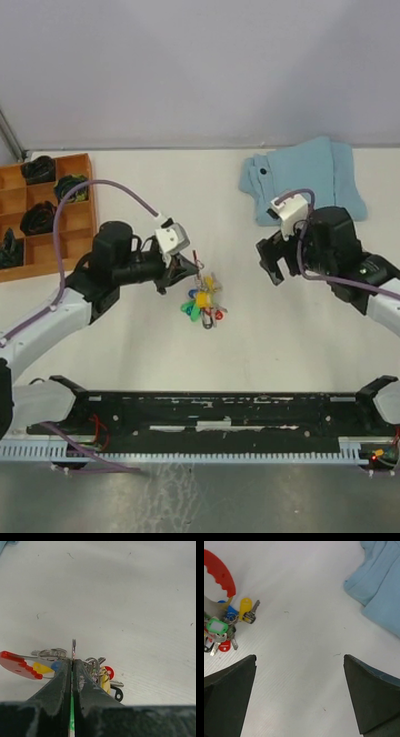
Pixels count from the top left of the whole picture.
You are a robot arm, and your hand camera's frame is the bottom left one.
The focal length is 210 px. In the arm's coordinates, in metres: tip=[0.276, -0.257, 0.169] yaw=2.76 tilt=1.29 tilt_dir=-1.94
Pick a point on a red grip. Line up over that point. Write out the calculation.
Red grip: at (16, 663)
Spot straight below the gripper: (76, 693)
Error right in the picture ~ -0.053 m
Error up in the picture ~ 0.011 m
Picture right, in the arm's axes = (cos(yaw), sin(yaw)) = (cos(2.76), sin(2.76)) = (-0.928, 0.372)
Picture up, in the arm's axes = (-sin(yaw), cos(yaw)) = (-0.372, -0.928)
Move = error right * picture right + error up * picture up = -0.053 * (-0.928, 0.372) + 0.011 * (-0.372, -0.928) = (0.045, -0.030) m
Target = tip + move = (0.276, -0.257) + (0.045, -0.030) = (0.321, -0.287) m
Length of the move = sqrt(0.045**2 + (-0.030)**2) = 0.054 m
Lined up already (within 0.02 m)? 0.054 >= 0.02, so no
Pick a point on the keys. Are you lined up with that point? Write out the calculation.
Keys: at (103, 671)
Spot straight below the gripper: (76, 693)
Error right in the picture ~ 0.039 m
Error up in the picture ~ 0.029 m
Picture right, in the arm's axes = (cos(yaw), sin(yaw)) = (cos(2.76), sin(2.76)) = (-0.928, 0.372)
Picture up, in the arm's axes = (-sin(yaw), cos(yaw)) = (-0.372, -0.928)
Move = error right * picture right + error up * picture up = 0.039 * (-0.928, 0.372) + 0.029 * (-0.372, -0.928) = (-0.047, -0.012) m
Target = tip + move = (0.276, -0.257) + (-0.047, -0.012) = (0.229, -0.269) m
Length of the move = sqrt((-0.047)**2 + (-0.012)**2) = 0.049 m
Lined up (within 0.02 m)? 0.049 >= 0.02, so no
